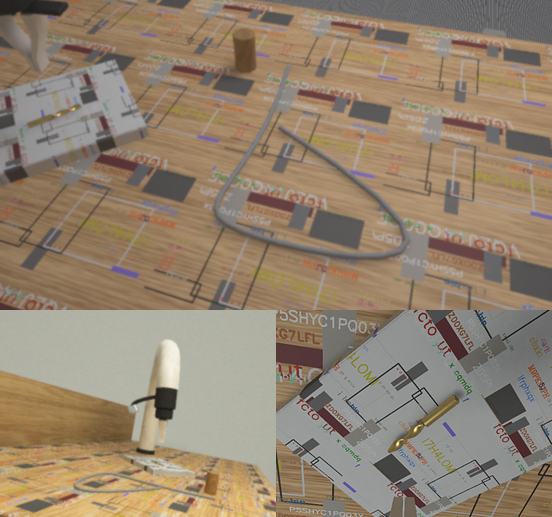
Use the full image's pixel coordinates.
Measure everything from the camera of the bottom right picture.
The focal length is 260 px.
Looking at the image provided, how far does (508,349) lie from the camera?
0.533 ft

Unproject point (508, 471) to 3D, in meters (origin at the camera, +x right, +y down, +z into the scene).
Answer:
(0.076, 0.047, 0.215)

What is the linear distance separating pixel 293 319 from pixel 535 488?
0.248 metres

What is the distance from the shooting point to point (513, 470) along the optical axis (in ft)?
0.705

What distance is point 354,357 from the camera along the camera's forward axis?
0.531 ft

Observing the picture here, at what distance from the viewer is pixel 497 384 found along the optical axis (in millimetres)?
175

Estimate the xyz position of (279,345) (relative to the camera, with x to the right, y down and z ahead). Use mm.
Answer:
(-90, -46, 173)

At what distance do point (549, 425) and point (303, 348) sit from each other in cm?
18.2

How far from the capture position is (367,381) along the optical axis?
0.170m

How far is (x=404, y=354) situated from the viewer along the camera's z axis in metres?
0.162

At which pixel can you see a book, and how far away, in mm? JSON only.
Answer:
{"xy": [437, 355], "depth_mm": 163}

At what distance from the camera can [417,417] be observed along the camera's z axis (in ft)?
0.609

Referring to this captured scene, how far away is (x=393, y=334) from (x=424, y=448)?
3.51 inches

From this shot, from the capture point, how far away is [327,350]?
176 mm

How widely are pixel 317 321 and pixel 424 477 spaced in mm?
142
